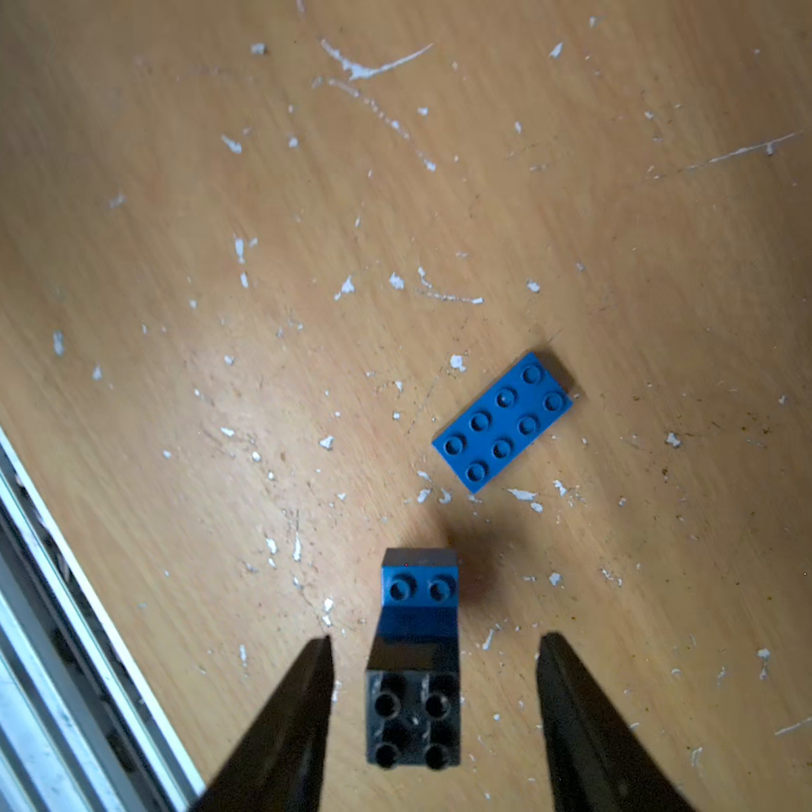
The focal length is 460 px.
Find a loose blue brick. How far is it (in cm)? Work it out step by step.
Location: (503, 420)
Opposite edges: (452, 468), (554, 376)
Size in the image = √((554 - 452)² + (468 - 376)²) = 137 px
Physical size ≈ 6.3 cm
Distance from the camera = focal length · physical size / size in the image = 460 · 6.3 / 137 = 21.2 cm
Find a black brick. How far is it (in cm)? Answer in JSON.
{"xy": [413, 709], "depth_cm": 14.4}
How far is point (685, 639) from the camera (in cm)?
24.0
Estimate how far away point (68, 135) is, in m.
0.233
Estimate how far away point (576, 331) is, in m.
0.230
